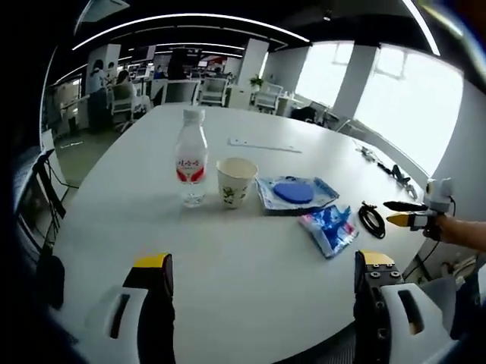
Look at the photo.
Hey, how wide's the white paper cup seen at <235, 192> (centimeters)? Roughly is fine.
Probably around 6 centimeters.
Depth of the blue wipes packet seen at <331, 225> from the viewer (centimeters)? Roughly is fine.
29 centimeters, roughly.
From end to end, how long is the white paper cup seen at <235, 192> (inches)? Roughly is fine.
Roughly 4 inches.
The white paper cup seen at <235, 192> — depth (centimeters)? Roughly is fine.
Estimated at 28 centimeters.
